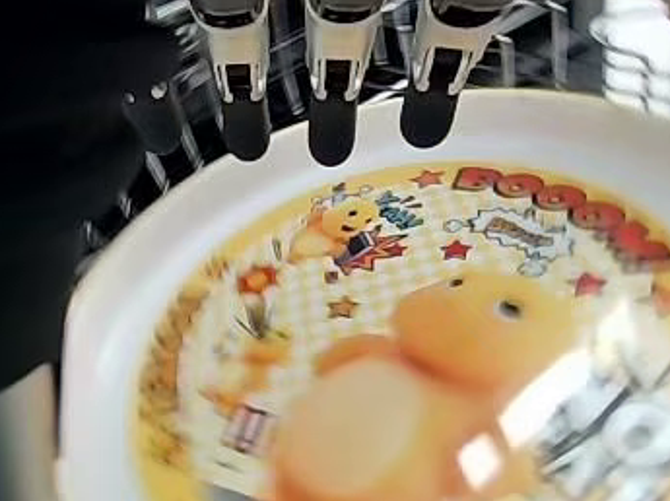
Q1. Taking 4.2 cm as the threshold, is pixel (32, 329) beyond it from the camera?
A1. yep

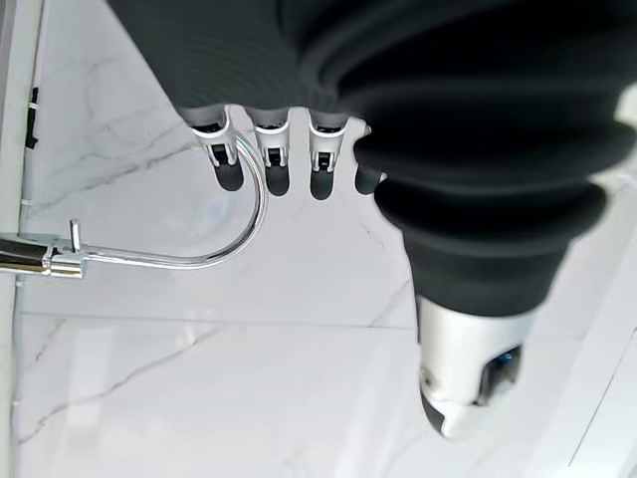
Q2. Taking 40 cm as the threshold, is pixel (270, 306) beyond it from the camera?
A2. yep

